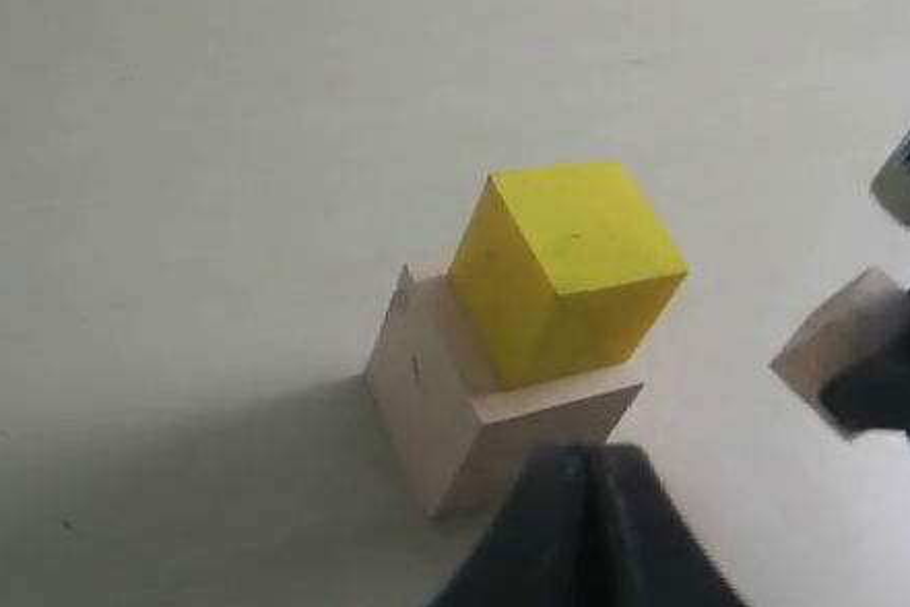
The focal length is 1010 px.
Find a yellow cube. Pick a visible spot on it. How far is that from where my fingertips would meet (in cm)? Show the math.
Where the fingertips would meet: pixel (598, 519), depth ≈ 12.0 cm
Yellow cube: pixel (568, 265), depth ≈ 35.0 cm
Ahead = object depth - fingertip depth = 35.0 - 12.0 = 23.0 cm
Right of the fingertips ≈ -0.7 cm
Down from the fingertips ≈ -2.6 cm
Distance = √(ahead² + right² + down²) = √(23.0² + (-0.7)² + (-2.6)²) = 23.2 cm
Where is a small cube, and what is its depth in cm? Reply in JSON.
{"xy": [461, 430], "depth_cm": 38.1}
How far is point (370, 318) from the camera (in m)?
0.484
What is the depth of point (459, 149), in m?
0.591
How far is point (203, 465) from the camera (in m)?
0.407
